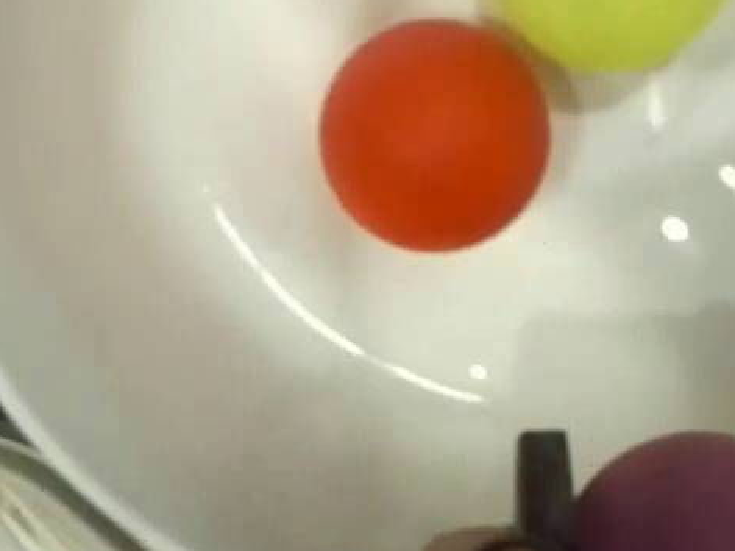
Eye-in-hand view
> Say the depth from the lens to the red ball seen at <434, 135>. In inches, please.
About 7.4 inches from the camera.
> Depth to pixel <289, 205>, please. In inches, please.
8.2 inches from the camera.
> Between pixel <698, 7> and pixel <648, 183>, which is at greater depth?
I think pixel <648, 183>.
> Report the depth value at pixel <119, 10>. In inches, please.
That's 7.0 inches.
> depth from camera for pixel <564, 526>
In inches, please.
Depth: 5.3 inches.
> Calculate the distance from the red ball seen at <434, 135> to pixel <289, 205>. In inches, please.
The distance is about 1.3 inches.
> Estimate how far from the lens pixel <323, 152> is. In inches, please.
That's 7.9 inches.
